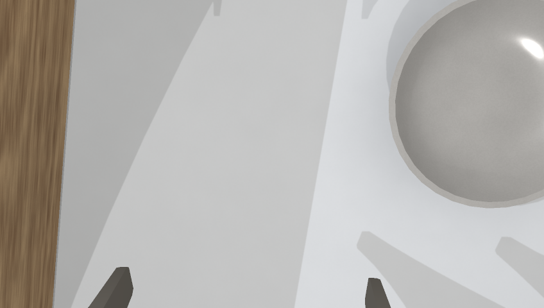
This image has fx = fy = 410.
Q: What is the true 3D distance from the point at <313, 164> to the bowl near <474, 102>?
A: around 8.5 centimetres
Q: what is distance of the bowl near <474, 102> to the camera
A: around 20.1 centimetres
Q: Distance of the point at <308, 271> from the lens?
A: around 22.2 centimetres
Q: The point at <93, 79> is how far from the point at <369, 8>?
A: around 14.4 centimetres
Q: How far away from the viewer does the point at <197, 59> sit?
A: around 20.8 centimetres
Q: Camera-to-point at <313, 164> range?
A: around 21.3 centimetres
Q: what is distance between the point at <441, 167> and the point at <134, 108>
A: around 15.9 centimetres
